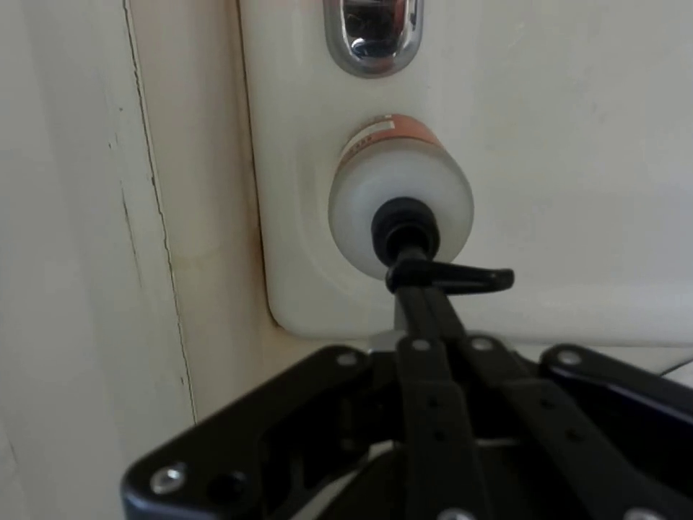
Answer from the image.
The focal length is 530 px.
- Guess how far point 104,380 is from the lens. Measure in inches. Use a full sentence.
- Seen from the camera, point 104,380 lies at a depth of 8.5 in.
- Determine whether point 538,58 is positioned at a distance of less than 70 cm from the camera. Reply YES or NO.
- YES
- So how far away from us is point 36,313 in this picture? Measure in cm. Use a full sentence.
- Along the camera's viewing axis, point 36,313 is 16.6 cm out.
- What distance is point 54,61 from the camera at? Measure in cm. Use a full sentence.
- Along the camera's viewing axis, point 54,61 is 19.4 cm out.
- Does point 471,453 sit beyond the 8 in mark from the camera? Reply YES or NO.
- NO
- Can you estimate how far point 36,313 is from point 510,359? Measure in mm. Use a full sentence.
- The estimated distance from point 36,313 to point 510,359 is 144 mm.
